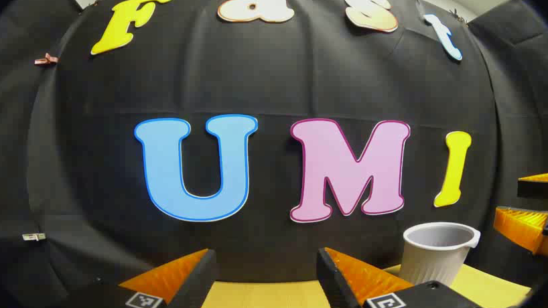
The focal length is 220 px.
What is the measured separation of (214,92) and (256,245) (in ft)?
1.50

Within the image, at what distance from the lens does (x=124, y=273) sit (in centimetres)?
46.7

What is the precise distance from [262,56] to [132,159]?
1.472 ft

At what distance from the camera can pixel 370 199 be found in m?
0.53

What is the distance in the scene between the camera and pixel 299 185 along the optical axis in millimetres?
512

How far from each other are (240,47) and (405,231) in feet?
2.41

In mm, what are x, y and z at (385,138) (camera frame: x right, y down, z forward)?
(303, -46, 525)

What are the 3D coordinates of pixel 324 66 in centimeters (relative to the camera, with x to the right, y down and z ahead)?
(13.4, -25.8, 50.6)

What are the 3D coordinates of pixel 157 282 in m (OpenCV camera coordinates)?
(-0.058, 0.075, 0.079)

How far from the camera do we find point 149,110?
0.47 metres

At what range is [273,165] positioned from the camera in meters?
0.51

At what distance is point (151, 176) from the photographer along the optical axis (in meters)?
0.47

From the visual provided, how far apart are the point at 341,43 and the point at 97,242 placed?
1.01 m

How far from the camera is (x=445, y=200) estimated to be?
551mm

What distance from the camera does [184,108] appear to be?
479 millimetres

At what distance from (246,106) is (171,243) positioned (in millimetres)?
459

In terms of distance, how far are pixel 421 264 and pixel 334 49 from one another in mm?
655

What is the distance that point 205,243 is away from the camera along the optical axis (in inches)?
19.73
